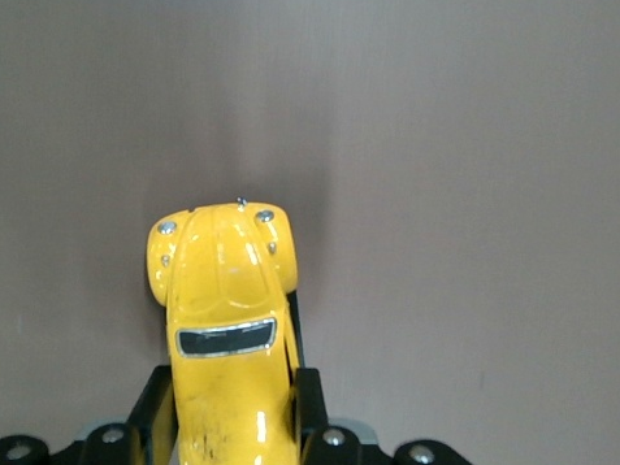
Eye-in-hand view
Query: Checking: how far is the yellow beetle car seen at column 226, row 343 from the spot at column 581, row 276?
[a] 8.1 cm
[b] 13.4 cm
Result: b
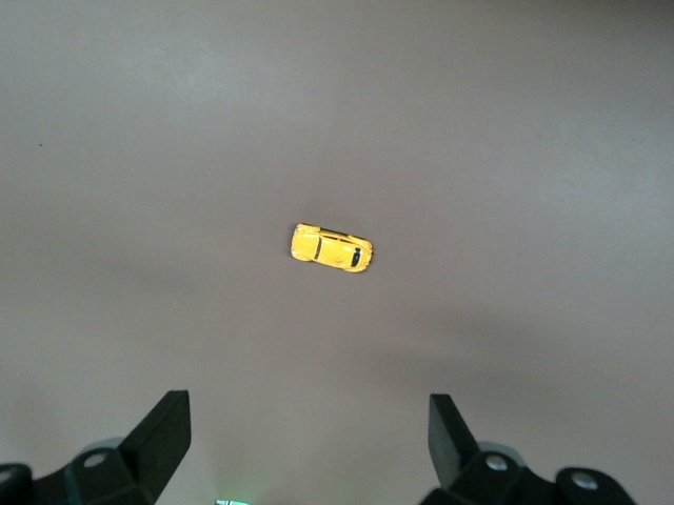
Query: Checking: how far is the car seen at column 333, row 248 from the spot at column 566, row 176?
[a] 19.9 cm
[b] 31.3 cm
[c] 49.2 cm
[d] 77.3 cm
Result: b
